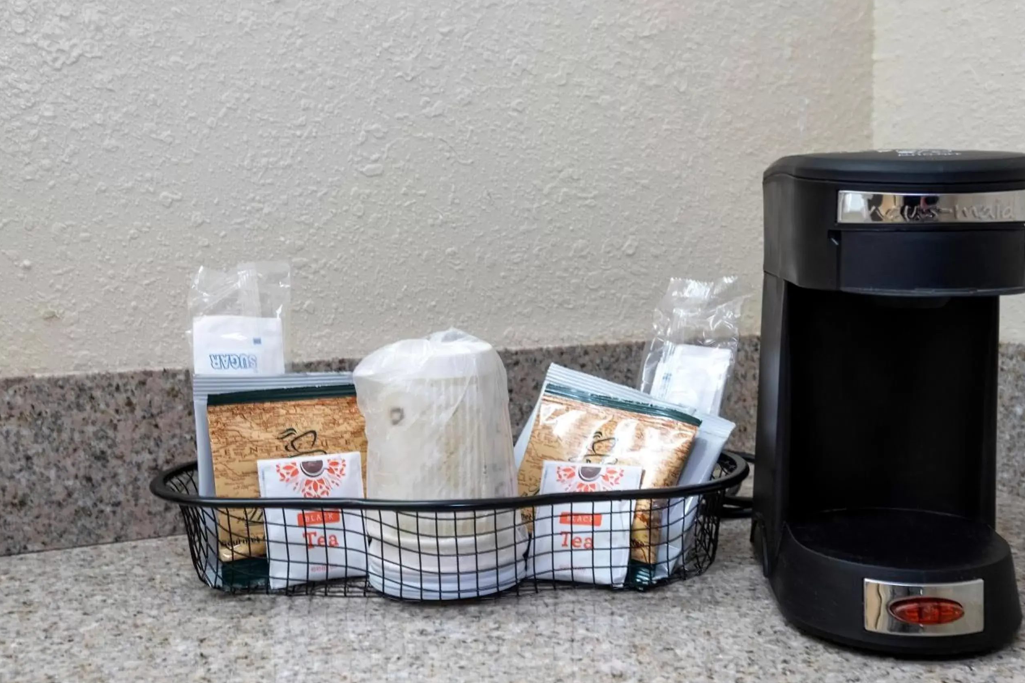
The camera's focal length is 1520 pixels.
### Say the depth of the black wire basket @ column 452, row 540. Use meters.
The distance between the lens and the black wire basket @ column 452, row 540 is 0.728 m.

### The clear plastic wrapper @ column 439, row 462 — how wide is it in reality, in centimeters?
The clear plastic wrapper @ column 439, row 462 is roughly 6.9 cm across.

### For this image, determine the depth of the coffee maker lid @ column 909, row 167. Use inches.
The coffee maker lid @ column 909, row 167 is at a depth of 25.7 in.

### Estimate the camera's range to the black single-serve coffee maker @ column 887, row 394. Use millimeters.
The distance from the camera to the black single-serve coffee maker @ column 887, row 394 is 761 mm.

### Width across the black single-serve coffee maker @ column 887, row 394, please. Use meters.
Measured across, the black single-serve coffee maker @ column 887, row 394 comes to 0.110 m.

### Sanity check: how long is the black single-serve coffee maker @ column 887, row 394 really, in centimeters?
The maximum extent of the black single-serve coffee maker @ column 887, row 394 is roughly 23.4 cm.

